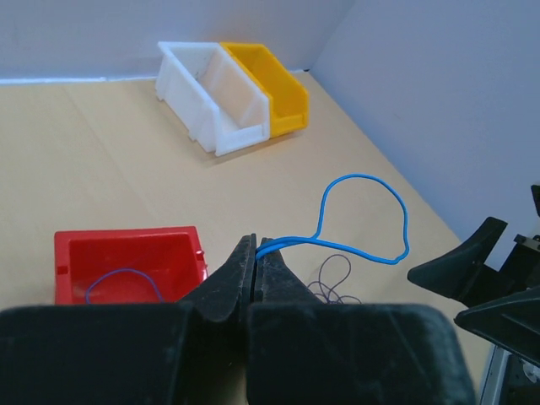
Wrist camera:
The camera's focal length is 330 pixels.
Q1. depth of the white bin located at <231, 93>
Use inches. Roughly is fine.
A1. 22in

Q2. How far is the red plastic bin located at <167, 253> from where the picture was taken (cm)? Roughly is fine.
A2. 33cm

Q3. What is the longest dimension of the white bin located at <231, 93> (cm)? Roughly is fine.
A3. 20cm

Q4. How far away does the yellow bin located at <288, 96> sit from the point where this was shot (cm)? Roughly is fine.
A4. 64cm

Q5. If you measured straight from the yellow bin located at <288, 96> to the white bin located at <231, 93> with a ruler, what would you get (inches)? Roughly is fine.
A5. 5in

